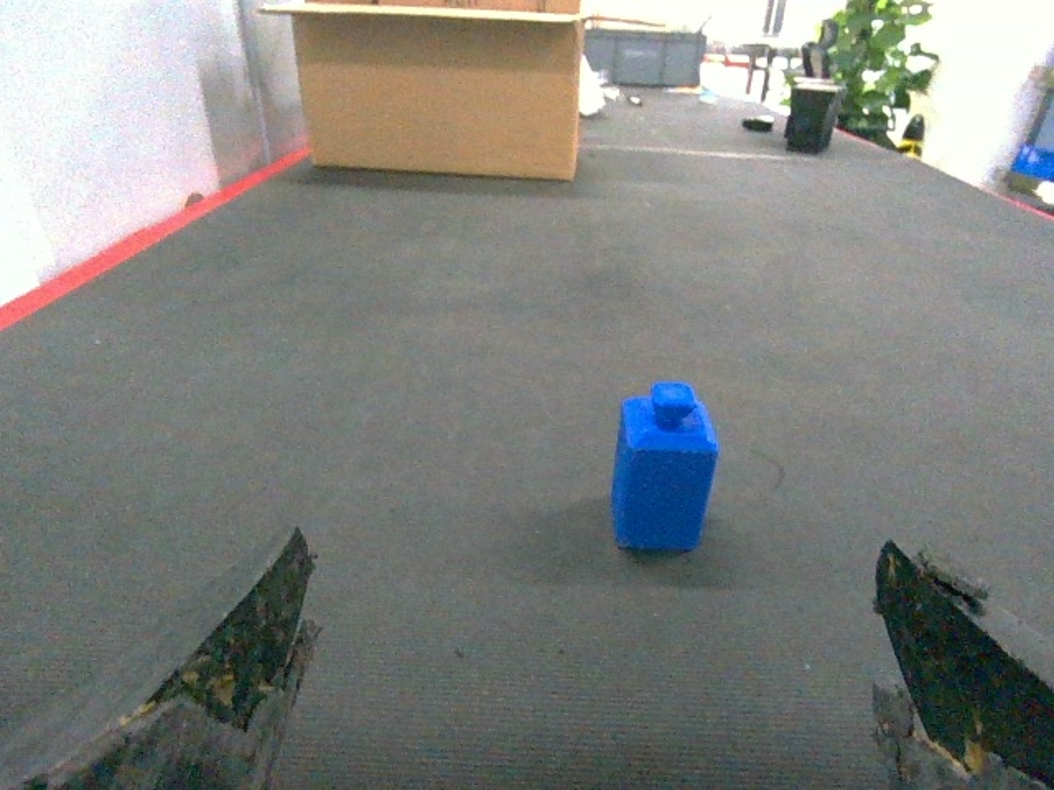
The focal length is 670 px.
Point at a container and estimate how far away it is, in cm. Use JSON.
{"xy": [667, 436], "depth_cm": 33.5}
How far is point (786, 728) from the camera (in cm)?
28.6
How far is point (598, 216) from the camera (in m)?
0.96
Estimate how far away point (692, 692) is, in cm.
29.8
